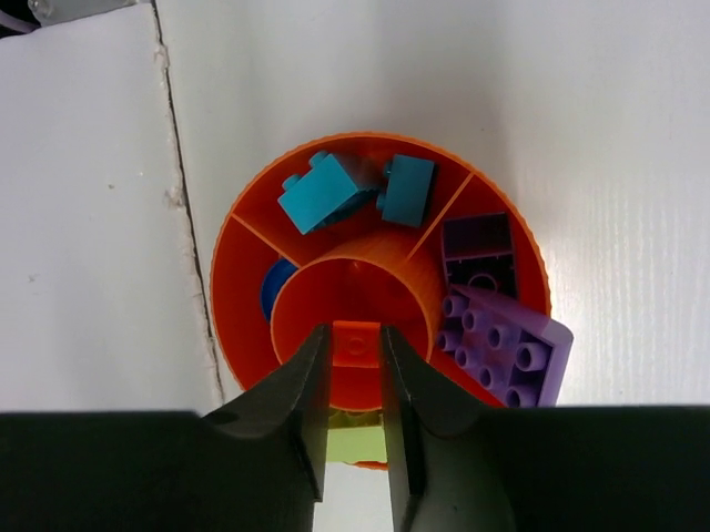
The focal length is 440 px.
> What is the distance between the camera and pixel (683, 120)? Tell me briefly.
Approximately 8.5 inches.
> What's the z-distance of pixel (33, 90) from the camera? Tell me briefly.
Depth: 12.0 inches.
> Tell me which of pixel (668, 101) and pixel (204, 234) sits nearer to the lens. Tell me briefly.
It's pixel (668, 101).
> Can you tell if pixel (18, 402) is closer to the camera than pixel (67, 45)?
No
> the depth at pixel (619, 18)? Tell me briefly.
Depth: 8.4 inches.
> Estimate the true distance between pixel (619, 18) and pixel (204, 234). Tell me briefly.
About 10.7 inches.
